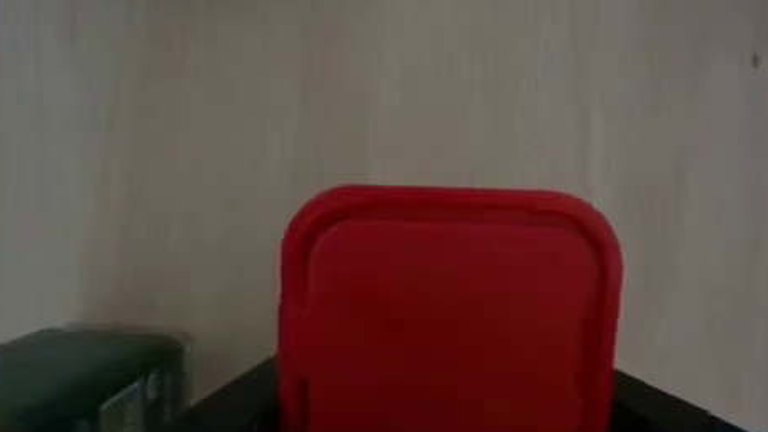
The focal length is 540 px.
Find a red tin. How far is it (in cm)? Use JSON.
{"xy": [448, 329], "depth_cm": 7.0}
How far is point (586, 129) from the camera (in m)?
0.152
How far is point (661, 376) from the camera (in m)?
0.197
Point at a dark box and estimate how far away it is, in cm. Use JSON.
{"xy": [45, 396], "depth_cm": 9.5}
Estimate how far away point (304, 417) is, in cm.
7.2
